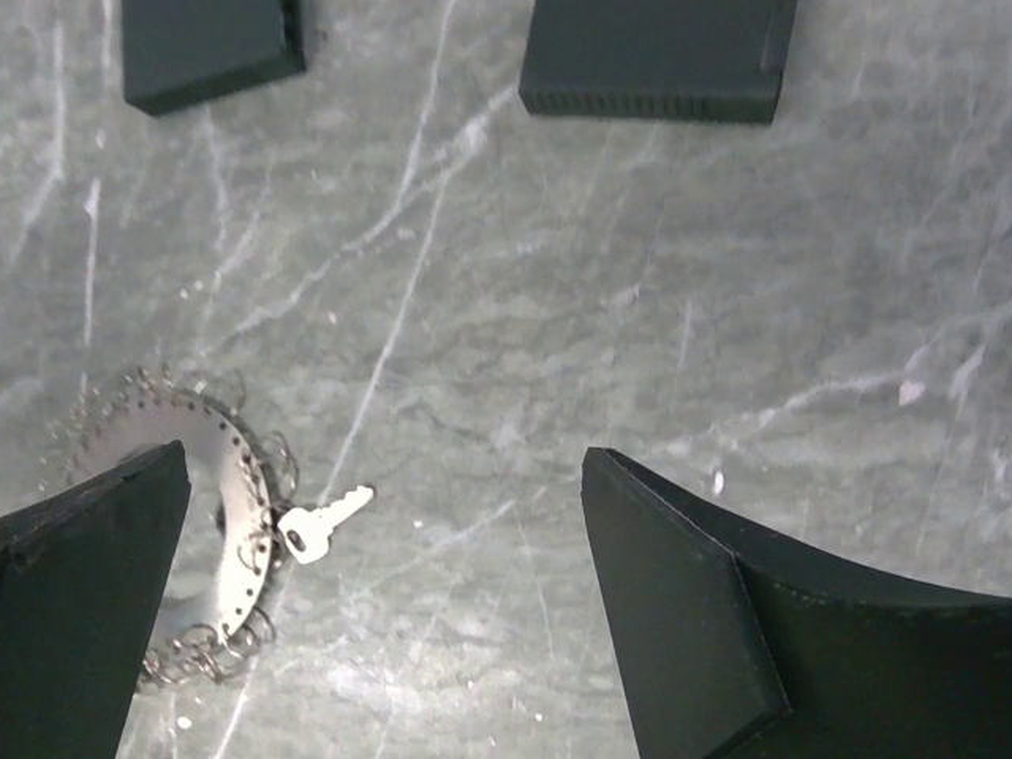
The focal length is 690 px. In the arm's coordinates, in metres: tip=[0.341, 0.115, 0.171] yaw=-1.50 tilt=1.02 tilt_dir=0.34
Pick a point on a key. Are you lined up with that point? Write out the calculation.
Key: pixel (307, 525)
Going straight down, the gripper lands at: (544, 451)
Gap right in the image ≈ -0.116 m
Gap up in the image ≈ -0.037 m
Image right, in the arm's axes = (cos(yaw), sin(yaw)) = (cos(-1.50), sin(-1.50)) = (0.071, -0.997)
Image up, in the arm's axes = (-sin(yaw), cos(yaw)) = (0.997, 0.071)
Move = gap right * image right + gap up * image up = -0.116 * (0.071, -0.997) + (-0.037) * (0.997, 0.071) = (-0.045, 0.113) m
New position = tip + move = (0.341, 0.115) + (-0.045, 0.113) = (0.296, 0.228) m
Distance to move = sqrt((-0.045)^2 + 0.113^2) = 0.122 m
Lined up (within 0.02 m)? 0.122 >= 0.02, so no
